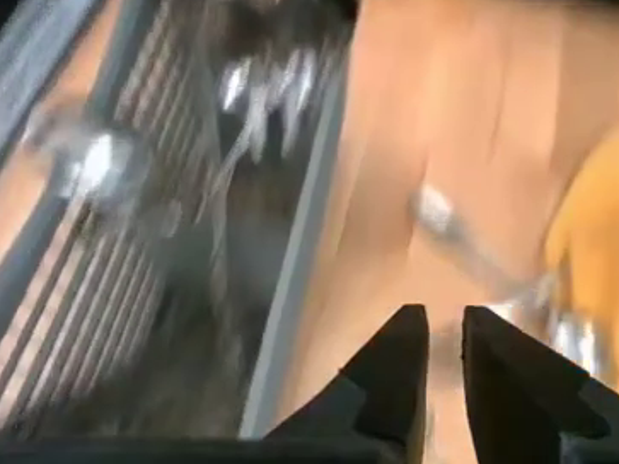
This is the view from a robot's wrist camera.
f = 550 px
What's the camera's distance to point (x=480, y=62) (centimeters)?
About 45 cm from the camera.
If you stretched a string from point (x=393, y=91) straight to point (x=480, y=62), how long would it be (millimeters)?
~83 mm
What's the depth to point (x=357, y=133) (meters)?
Its depth is about 0.42 m.
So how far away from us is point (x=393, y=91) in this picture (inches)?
Its depth is about 17 in.
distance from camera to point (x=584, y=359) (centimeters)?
Estimated at 33 cm.
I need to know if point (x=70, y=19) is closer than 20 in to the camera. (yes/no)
Yes
